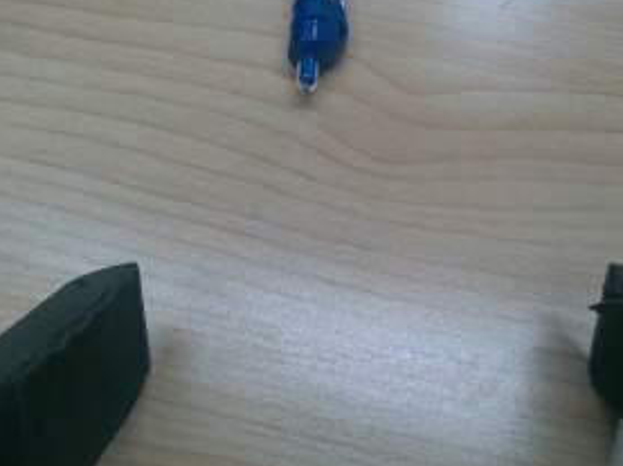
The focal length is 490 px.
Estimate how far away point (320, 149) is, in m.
0.125
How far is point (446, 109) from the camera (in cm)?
13.1
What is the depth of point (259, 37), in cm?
14.4
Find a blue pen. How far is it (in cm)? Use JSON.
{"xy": [320, 25], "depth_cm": 13.3}
